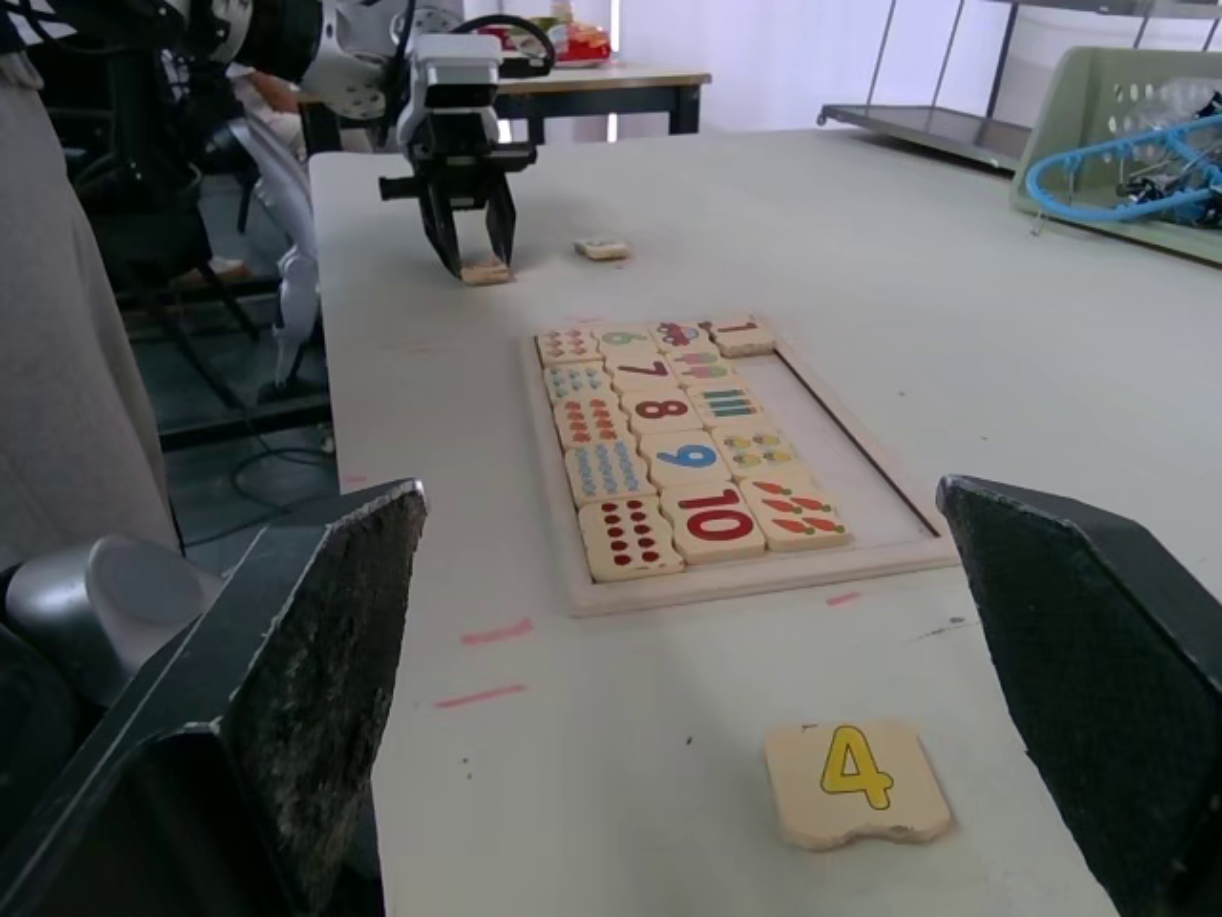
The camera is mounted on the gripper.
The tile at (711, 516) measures 2.6 cm across.
